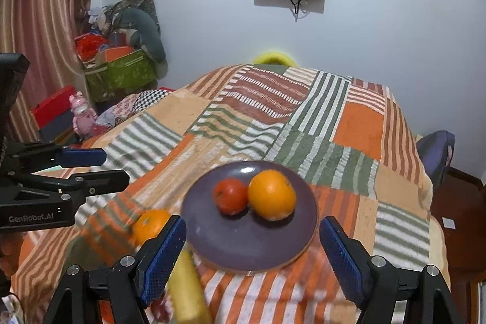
> If the camera's view of one object were obstructed by the other after lining them up, which would be doing the obstructing, the small orange at (152, 220) or the pink toy?
The small orange
> Is the x-value of the pink toy larger than that of the large orange at (271, 193) in the image?
No
> Which side edge, left or right, could the small orange at (152, 220) reach only after the longer sideways trip?
Right
> Which image half, right or left, should the arm drop a lid in so it is on the other side from the green box at (129, 72)?
Right
